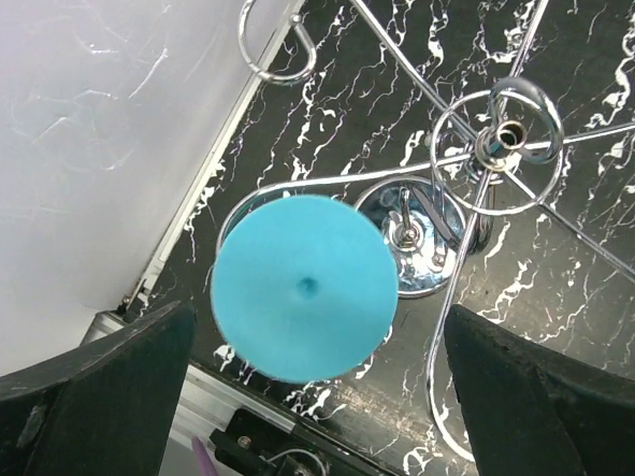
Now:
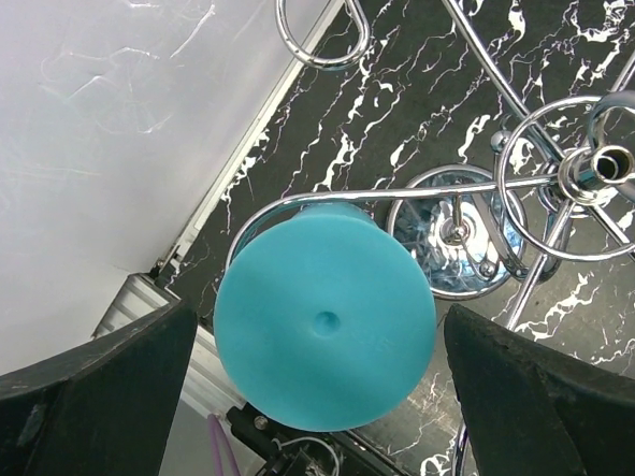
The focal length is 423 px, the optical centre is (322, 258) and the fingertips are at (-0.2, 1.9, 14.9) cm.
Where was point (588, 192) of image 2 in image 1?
[499, 160]
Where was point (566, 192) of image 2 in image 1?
[483, 163]
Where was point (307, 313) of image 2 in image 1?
[290, 281]
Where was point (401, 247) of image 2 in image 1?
[366, 222]
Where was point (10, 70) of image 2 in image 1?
out of view
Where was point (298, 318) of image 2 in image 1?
[282, 287]
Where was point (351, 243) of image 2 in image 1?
[325, 221]
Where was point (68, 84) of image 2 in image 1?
[36, 126]
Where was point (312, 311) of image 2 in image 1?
[294, 279]
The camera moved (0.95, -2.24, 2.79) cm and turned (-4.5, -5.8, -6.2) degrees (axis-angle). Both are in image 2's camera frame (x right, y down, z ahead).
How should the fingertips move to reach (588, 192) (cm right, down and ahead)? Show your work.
Same point in image 1: (499, 160)
Lens distortion: small
Without the rotation = (499, 160) rotated by (4.5, 5.8, 6.2) degrees = (568, 142)
Shift in y = 142 - 192 = -50 px
Pixels from centre = 142 - 258 = -116 px
Depth = (focal length · move down - pixels from centre · move ahead) / shift = (423 · (-2.24) - (-116) · 2.79) / (-50) = (-947.52 - (-323.64)) / (-50) = -623.88 / (-50) = 12.5 cm
Right of the camera = (x - centre x) · depth / focal length = (588 - 322) · 12.5 / 423 = 7.9 cm
Down from the camera = (y - centre y) · depth / focal length = (192 - 258) · 12.5 / 423 = -2.0 cm
From the fingertips = (right, down, depth) - fingertips = (7.9, -2.0, 12.5) - (-0.2, 1.9, 14.9) = (8.1, -3.9, -2.4) cm
Would closing now pinch that exact spot? no
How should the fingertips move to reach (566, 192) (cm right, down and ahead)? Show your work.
Same point in image 1: (483, 163)
Lens distortion: small
Without the rotation = (483, 163) rotated by (4.5, 5.8, 6.2) degrees = (550, 144)
Shift in y = 144 - 192 = -48 px
Pixels from centre = 144 - 258 = -114 px
Depth = (focal length · move down - pixels from centre · move ahead) / shift = (423 · (-2.24) - (-114) · 2.79) / (-48) = (-947.52 - (-318.06)) / (-48) = -629.46 / (-48) = 13.1 cm
Right of the camera = (x - centre x) · depth / focal length = (566 - 322) · 13.1 / 423 = 7.6 cm
Down from the camera = (y - centre y) · depth / focal length = (192 - 258) · 13.1 / 423 = -2.0 cm
From the fingertips = (right, down, depth) - fingertips = (7.6, -2.0, 13.1) - (-0.2, 1.9, 14.9) = (7.8, -3.9, -1.8) cm
Would closing now pinch that exact spot? no
